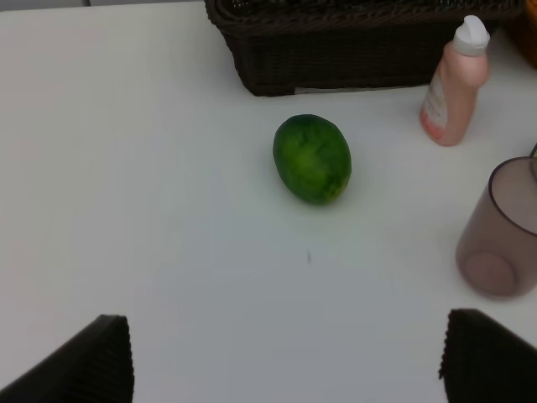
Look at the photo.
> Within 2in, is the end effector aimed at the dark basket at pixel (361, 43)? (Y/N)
N
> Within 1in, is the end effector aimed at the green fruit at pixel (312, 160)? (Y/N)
N
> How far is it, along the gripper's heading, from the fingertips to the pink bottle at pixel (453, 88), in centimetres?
Something like 34.3cm.
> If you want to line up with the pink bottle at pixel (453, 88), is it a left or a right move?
I'd say right.
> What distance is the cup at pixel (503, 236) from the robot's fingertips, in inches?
Close to 10.2in.
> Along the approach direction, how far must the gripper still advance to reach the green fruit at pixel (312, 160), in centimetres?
It's 29.8cm.
